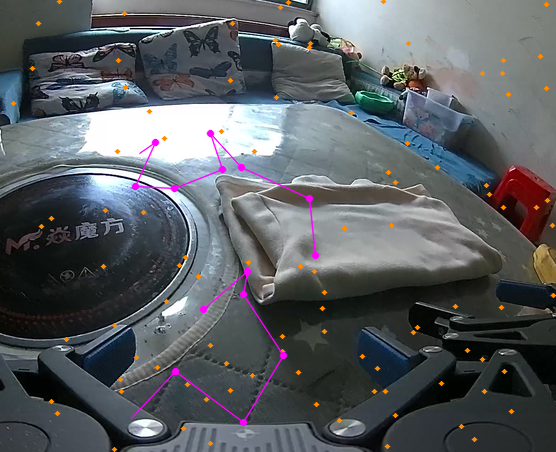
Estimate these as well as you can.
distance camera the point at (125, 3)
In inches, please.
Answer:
77.7 inches
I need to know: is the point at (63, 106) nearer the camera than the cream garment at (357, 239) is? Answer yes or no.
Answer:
no
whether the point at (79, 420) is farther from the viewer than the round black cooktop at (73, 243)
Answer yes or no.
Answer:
no
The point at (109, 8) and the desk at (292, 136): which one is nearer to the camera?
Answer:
the desk at (292, 136)
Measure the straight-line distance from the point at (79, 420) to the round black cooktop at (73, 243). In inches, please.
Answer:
9.3 inches
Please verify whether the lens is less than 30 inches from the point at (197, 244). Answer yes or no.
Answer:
yes
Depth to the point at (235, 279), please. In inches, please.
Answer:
10.1 inches
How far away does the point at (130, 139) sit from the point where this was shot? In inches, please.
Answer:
17.0 inches
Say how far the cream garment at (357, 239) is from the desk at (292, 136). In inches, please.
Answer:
11.3 inches
